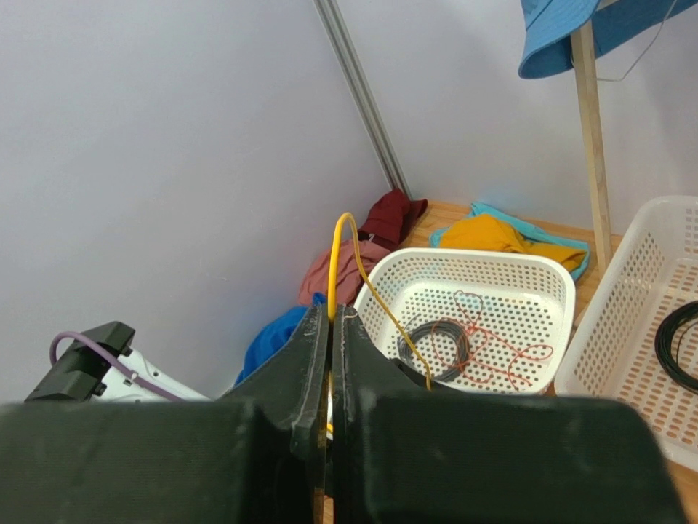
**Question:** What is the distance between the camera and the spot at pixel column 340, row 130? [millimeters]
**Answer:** 1065 mm

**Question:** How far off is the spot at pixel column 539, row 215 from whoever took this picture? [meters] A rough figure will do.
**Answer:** 0.97 m

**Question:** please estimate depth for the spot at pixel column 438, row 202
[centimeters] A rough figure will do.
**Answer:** 116 cm

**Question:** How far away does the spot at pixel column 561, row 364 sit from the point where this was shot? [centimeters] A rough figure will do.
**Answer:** 61 cm

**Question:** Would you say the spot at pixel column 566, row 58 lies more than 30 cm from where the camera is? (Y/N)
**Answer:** Y

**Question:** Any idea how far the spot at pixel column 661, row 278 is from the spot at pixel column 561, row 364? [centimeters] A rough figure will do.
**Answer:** 23 cm

